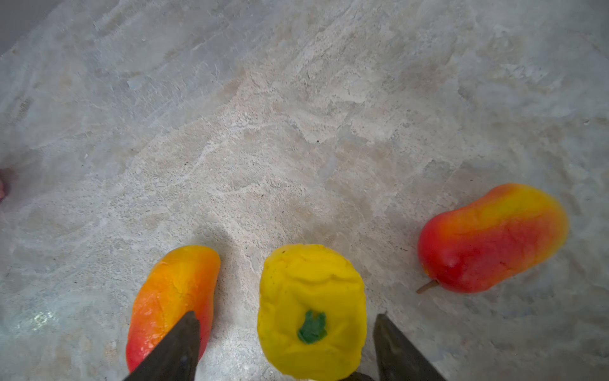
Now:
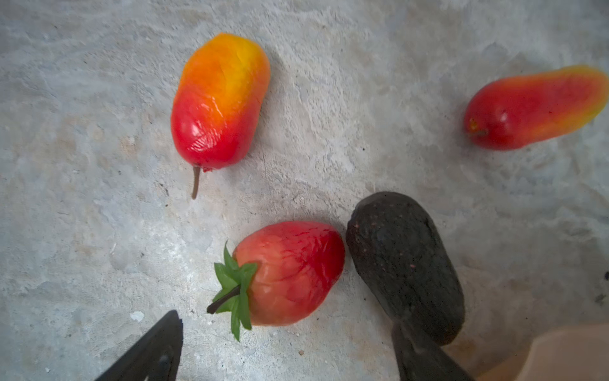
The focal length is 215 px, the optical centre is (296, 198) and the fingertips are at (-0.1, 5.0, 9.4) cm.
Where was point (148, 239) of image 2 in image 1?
out of view
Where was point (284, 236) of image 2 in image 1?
out of view
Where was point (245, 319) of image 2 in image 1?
out of view
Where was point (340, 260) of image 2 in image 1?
out of view
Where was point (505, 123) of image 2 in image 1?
[458, 268]
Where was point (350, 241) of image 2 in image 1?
out of view
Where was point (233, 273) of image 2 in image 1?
out of view
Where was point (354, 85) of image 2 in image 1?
[301, 241]
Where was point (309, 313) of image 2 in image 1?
out of view
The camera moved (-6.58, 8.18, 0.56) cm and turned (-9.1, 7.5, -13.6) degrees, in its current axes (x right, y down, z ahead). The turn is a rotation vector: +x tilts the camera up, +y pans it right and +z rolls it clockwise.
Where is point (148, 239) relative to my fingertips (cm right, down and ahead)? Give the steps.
Same point in image 1: out of view, so can't triangulate
Estimated depth ≈ 15.2 cm
Right of the camera ≈ -10.5 cm
Down from the camera ≈ 2.7 cm
Offset = (right, down, depth) - fingertips = (-10.5, 2.7, 15.2) - (-0.1, 5.0, 9.4) = (-10.4, -2.3, 5.8) cm
Would closing now pinch that exact spot? no
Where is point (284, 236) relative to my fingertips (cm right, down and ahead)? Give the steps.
Same point in image 1: out of view, so can't triangulate
Estimated depth ≈ 11.7 cm
Right of the camera = (x - centre x) × depth / focal length = (284 - 296) × 11.7 / 215 = -0.7 cm
Down from the camera = (y - centre y) × depth / focal length = (236 - 198) × 11.7 / 215 = 2.1 cm
Offset = (right, down, depth) - fingertips = (-0.7, 2.1, 11.7) - (-0.1, 5.0, 9.4) = (-0.6, -2.9, 2.3) cm
Would closing now pinch that exact spot? no
